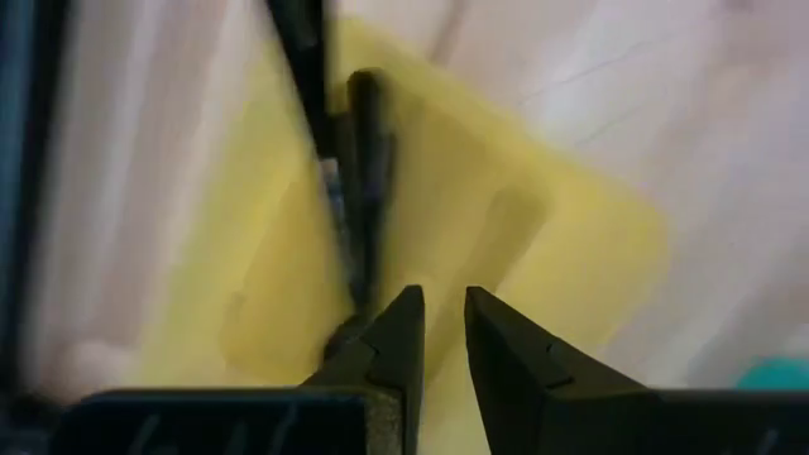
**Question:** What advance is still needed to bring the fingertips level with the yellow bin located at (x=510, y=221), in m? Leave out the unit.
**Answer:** 0.080

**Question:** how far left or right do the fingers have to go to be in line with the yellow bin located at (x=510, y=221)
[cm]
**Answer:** 3.6 to the right

